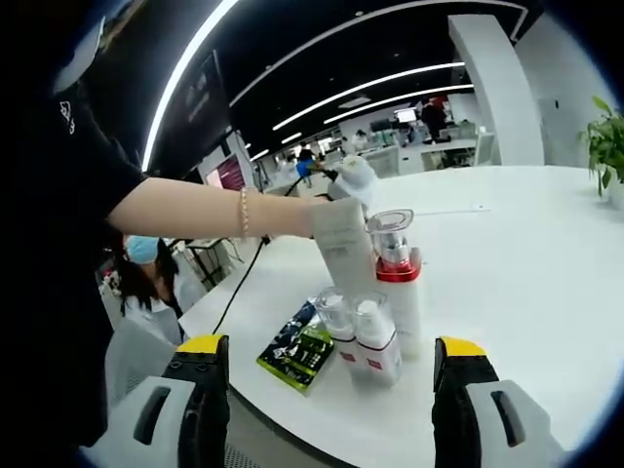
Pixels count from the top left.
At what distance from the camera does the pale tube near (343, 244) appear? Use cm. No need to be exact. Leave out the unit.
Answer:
18
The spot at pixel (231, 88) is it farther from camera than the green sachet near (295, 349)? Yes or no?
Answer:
yes
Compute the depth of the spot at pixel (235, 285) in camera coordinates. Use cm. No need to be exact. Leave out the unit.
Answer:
55
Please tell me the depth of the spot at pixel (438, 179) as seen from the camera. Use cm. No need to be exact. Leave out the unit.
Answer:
79
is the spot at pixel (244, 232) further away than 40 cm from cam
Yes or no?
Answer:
no
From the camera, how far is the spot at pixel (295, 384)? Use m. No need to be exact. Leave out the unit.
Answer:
0.21
